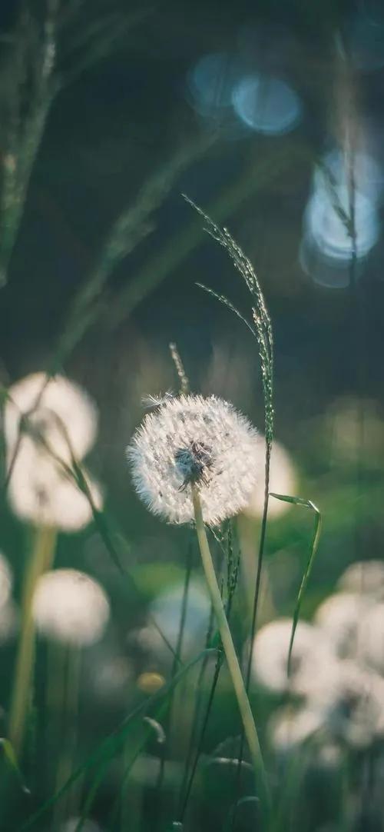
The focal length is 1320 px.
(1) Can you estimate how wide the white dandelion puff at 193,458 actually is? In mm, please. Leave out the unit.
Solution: 47
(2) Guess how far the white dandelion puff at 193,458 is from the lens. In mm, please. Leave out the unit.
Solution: 485
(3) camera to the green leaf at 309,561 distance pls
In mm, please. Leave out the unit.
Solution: 429
